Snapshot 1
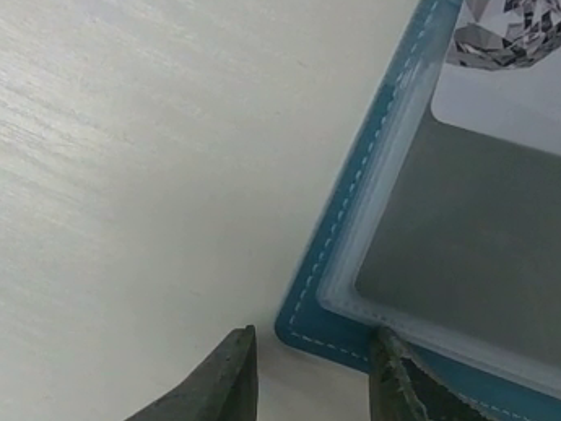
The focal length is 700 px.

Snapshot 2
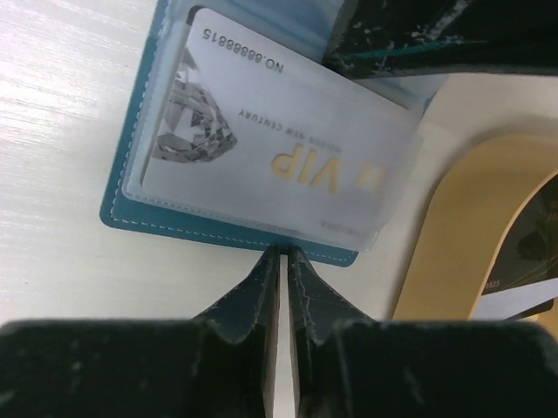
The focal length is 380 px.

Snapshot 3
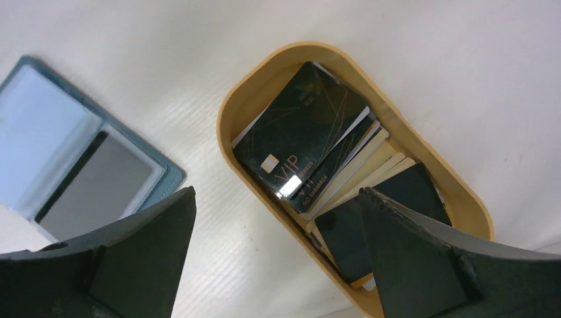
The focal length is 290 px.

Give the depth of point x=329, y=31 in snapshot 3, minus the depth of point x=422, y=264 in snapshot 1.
80 mm
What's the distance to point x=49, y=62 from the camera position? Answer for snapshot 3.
around 227 mm
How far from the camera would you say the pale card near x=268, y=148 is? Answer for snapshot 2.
around 120 mm
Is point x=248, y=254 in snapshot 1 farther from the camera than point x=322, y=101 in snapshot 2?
yes
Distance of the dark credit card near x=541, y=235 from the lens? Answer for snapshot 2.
around 175 mm
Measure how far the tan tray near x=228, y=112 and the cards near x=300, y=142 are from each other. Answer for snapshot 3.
around 52 mm
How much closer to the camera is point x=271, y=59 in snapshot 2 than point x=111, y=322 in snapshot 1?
37 mm
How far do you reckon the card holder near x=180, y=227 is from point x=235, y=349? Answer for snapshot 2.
around 92 mm
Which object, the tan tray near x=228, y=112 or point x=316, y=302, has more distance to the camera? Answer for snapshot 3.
point x=316, y=302
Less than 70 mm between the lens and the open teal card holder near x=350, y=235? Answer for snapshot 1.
no
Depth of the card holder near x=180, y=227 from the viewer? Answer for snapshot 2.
around 129 mm
